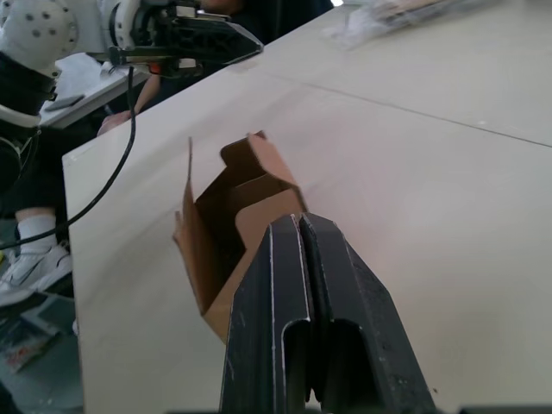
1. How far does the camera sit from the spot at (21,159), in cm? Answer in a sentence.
The depth of the spot at (21,159) is 31.7 centimeters.
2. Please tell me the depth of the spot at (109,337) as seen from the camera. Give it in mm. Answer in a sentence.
The spot at (109,337) is at a depth of 294 millimeters.
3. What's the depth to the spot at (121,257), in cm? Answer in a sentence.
The range from the camera to the spot at (121,257) is 36.9 centimeters.
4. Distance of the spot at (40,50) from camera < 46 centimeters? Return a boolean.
True
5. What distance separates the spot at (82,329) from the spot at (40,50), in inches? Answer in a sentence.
The distance from the spot at (82,329) to the spot at (40,50) is 9.8 inches.
